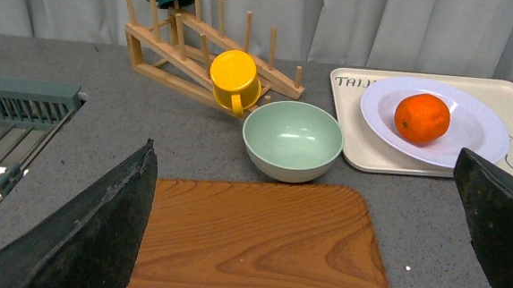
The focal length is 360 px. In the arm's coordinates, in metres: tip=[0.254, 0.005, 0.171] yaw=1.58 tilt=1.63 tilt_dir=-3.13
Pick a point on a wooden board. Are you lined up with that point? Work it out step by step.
Wooden board: pixel (223, 240)
Spot straight below the gripper: below the picture
Error right in the picture ≈ -0.053 m
Error up in the picture ≈ 0.194 m
Picture right, in the arm's axes = (cos(yaw), sin(yaw)) = (cos(1.58), sin(1.58)) = (-0.009, 1.000)
Picture up, in the arm's axes = (-sin(yaw), cos(yaw)) = (-1.000, -0.009)
Move = error right * picture right + error up * picture up = -0.053 * (-0.009, 1.000) + 0.194 * (-1.000, -0.009) = (-0.194, -0.055) m
Target = tip + move = (0.254, 0.005) + (-0.194, -0.055) = (0.060, -0.050) m
Distance to move = sqrt((-0.194)^2 + (-0.055)^2) = 0.202 m
Lined up (within 0.02 m)? 0.202 >= 0.02, so no
